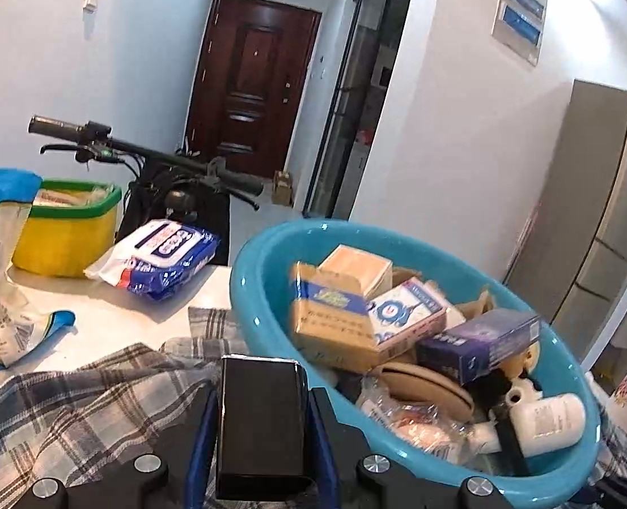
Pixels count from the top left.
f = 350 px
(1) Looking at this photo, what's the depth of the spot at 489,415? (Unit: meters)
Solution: 0.193 m
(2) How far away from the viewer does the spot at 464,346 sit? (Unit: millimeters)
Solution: 207 mm
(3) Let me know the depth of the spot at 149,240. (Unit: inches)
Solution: 14.4 in
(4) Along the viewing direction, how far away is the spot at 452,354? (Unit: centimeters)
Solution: 20.2 cm
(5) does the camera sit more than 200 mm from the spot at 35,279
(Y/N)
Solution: Y
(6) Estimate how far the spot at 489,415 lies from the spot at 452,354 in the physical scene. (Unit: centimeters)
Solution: 5.2 cm
